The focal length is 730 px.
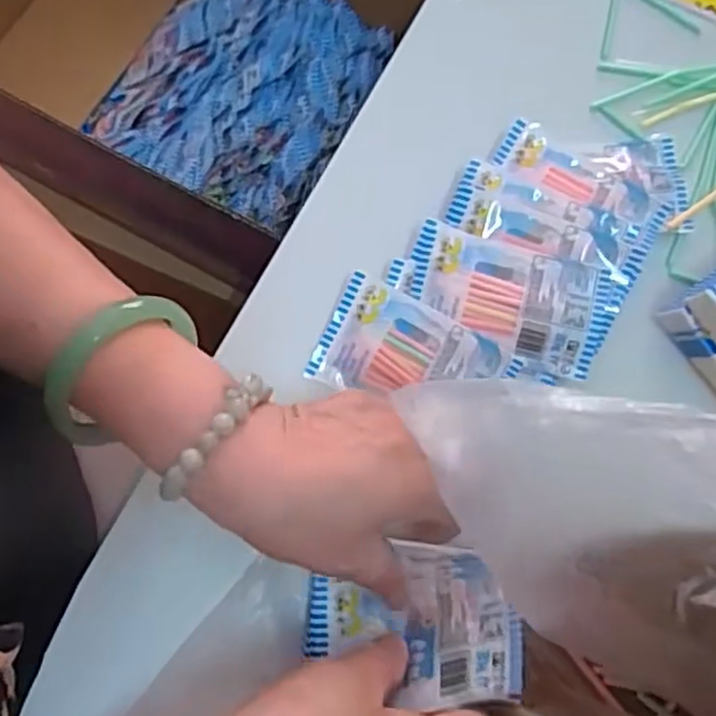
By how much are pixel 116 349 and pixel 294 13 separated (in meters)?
0.478

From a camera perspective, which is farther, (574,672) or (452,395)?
(574,672)

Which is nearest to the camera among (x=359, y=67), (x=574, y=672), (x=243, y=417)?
(x=243, y=417)

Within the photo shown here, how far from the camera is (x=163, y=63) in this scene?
67.1 centimetres

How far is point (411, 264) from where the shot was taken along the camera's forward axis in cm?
41.2

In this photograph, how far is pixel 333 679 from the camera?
0.299m

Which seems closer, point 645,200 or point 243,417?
point 243,417

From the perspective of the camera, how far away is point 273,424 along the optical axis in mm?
320

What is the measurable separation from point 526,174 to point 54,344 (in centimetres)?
27.3

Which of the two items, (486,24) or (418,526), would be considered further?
(486,24)

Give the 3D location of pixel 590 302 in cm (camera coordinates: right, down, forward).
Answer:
(12.5, -3.0, 39.4)

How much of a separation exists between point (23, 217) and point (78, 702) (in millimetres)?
243

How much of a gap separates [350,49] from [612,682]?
0.542 metres

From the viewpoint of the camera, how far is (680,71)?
0.467 meters

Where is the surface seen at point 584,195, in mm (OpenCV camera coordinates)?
(131, -94, 422)

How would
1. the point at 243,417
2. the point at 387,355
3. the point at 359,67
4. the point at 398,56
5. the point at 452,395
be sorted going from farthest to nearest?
1. the point at 359,67
2. the point at 398,56
3. the point at 387,355
4. the point at 243,417
5. the point at 452,395

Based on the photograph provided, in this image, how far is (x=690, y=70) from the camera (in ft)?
1.527

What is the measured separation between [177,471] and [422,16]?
34.9 centimetres

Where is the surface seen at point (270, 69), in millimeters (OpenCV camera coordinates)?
(-77, -253, 643)

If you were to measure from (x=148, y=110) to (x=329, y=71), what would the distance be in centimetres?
16.4

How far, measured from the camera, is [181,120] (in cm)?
64.3

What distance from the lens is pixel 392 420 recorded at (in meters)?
0.340

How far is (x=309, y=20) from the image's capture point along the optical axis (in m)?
0.665
